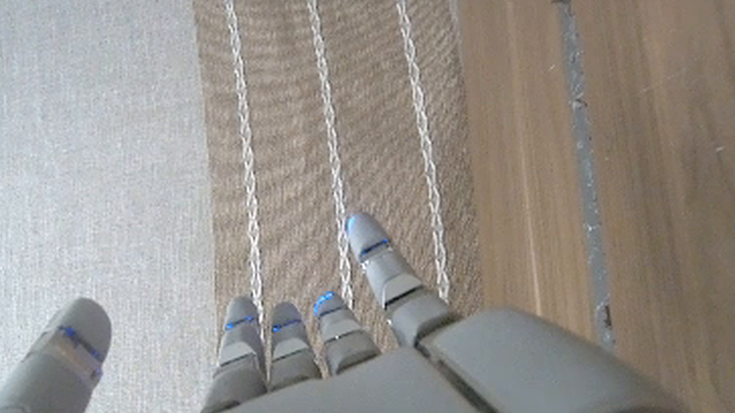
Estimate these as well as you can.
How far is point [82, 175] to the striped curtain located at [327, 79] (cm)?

roughly 33.5 cm

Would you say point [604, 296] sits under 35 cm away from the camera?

yep

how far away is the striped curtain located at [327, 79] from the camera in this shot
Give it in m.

roughly 0.570 m

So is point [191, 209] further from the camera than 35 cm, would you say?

yep

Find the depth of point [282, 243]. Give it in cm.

roughly 51.5 cm

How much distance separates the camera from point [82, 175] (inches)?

roughly 21.3 in

